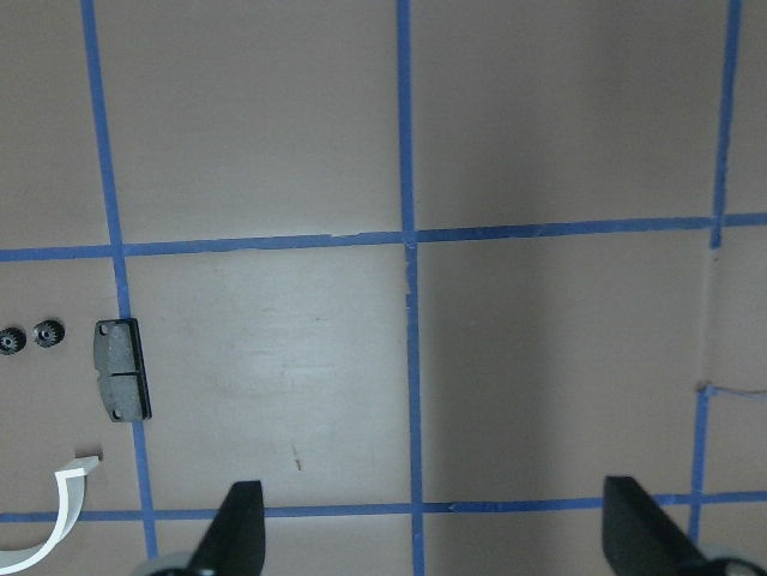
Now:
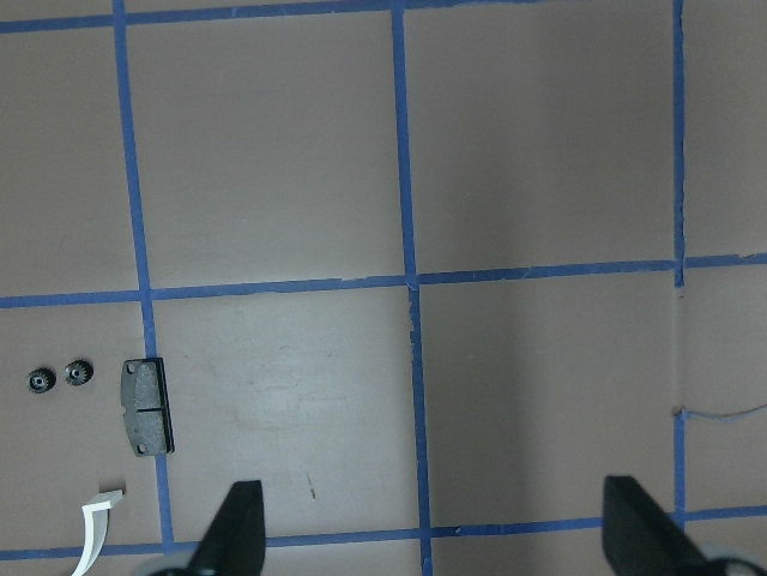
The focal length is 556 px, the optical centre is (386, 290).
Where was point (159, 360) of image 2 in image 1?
[134, 321]
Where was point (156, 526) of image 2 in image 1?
[134, 493]
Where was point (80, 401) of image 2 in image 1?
[51, 363]
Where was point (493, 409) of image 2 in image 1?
[496, 381]
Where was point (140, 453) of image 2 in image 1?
[116, 418]
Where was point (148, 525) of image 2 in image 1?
[126, 492]
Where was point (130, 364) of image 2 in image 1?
[102, 325]
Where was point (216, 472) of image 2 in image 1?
[197, 440]
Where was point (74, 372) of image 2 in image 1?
[44, 333]
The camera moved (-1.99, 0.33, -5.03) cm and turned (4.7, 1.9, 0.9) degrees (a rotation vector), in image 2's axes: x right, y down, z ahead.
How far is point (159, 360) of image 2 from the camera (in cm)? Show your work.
Match in image 1: (134, 321)
Lens distortion: small
Without the rotation = (134, 321) rotated by (-4.7, -1.9, -0.9) degrees = (110, 372)
Parallax in x = 110 - 159 = -49 px
Pixels from centre = 110 - 386 = -276 px
Depth = (focal length × move right - pixels from centre × move ahead) / parallax = (556 × (-1.99) - (-276) × (-5.03)) / (-49) = (-1106.44 - 1388.28) / (-49) = -2494.72 / (-49) = 50.9 cm
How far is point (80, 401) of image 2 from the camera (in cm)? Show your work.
Match in image 1: (51, 363)
Lens distortion: small
Without the rotation = (51, 363) rotated by (-4.7, -1.9, -0.9) degrees = (22, 418)
Parallax in x = 22 - 80 = -58 px
Pixels from centre = 22 - 386 = -364 px
Depth = (focal length × move right - pixels from centre × move ahead) / parallax = (556 × (-1.99) - (-364) × (-5.03)) / (-58) = (-1106.44 - 1830.92) / (-58) = -2937.36 / (-58) = 50.6 cm
